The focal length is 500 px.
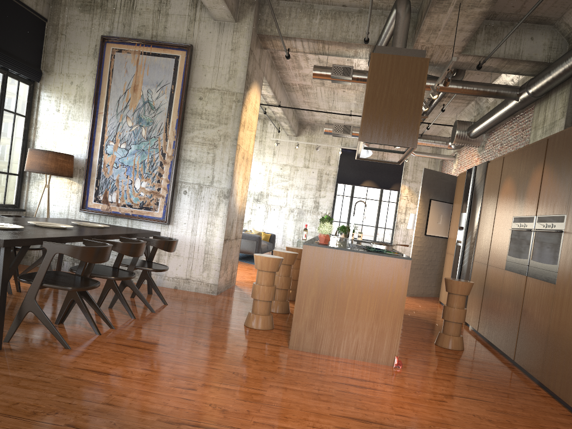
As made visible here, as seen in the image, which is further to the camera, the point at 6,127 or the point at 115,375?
the point at 6,127

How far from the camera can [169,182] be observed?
859cm

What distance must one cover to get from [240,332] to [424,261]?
7207 mm

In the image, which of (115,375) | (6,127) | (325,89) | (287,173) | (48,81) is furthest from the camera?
(287,173)

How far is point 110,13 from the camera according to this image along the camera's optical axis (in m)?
8.72

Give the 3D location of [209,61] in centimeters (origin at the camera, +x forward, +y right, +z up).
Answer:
(853, -131, 292)

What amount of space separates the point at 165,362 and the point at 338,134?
1161cm

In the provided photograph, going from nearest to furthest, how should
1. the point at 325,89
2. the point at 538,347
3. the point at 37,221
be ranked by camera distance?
the point at 538,347 → the point at 37,221 → the point at 325,89

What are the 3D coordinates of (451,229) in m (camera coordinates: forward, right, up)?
(11.33, 3.78, 0.01)

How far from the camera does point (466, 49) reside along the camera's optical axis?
8381 millimetres

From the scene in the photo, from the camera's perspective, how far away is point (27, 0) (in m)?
8.23

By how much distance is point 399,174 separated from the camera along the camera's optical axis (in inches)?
752

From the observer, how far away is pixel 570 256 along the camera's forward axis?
209 inches

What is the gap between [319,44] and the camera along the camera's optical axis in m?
8.88

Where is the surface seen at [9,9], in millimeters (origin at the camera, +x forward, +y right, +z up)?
(7896, -4405, 3520)

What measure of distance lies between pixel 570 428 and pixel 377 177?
15.3 meters

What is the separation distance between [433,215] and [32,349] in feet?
32.2

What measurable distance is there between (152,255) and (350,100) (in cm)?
966

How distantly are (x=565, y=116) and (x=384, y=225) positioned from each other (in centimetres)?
1154

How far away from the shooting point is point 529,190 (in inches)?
266

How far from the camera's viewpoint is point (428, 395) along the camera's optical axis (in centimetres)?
482

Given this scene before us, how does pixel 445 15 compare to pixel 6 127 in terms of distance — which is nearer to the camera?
pixel 445 15

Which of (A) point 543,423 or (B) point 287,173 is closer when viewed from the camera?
(A) point 543,423
